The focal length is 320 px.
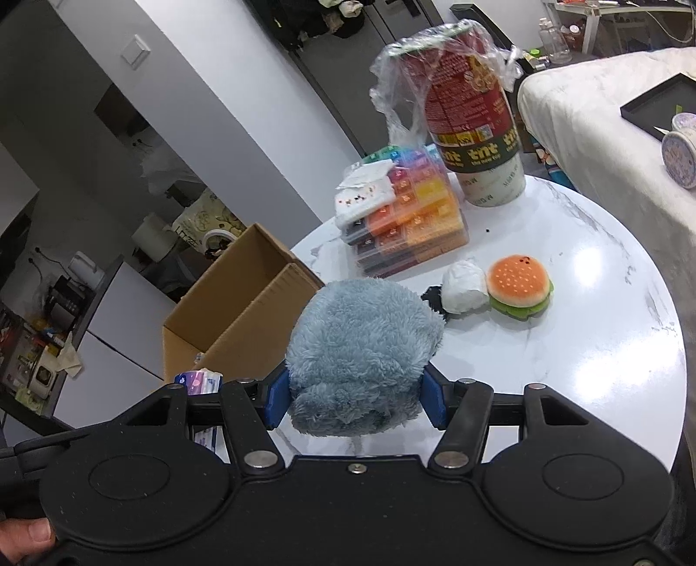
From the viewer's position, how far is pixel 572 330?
8.64 inches

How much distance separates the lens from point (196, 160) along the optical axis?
2.945 feet

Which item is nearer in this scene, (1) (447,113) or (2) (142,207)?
(1) (447,113)

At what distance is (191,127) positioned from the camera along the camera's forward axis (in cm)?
81.1

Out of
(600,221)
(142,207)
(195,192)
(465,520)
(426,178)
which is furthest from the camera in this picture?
(195,192)

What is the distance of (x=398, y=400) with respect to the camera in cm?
12.1

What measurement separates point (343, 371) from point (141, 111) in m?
1.09

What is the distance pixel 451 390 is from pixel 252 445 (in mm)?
64

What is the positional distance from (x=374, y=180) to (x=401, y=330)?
0.30 meters

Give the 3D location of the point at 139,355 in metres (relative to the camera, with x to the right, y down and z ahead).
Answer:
(-1.167, 0.366, 1.433)

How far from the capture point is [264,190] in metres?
1.00

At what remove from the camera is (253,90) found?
3.082 feet

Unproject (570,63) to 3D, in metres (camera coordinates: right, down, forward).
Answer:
(0.937, -0.986, 0.936)

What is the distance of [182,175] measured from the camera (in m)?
1.14

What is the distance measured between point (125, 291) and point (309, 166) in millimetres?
1230

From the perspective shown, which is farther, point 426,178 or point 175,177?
point 175,177

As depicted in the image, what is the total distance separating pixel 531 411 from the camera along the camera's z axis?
0.07 meters
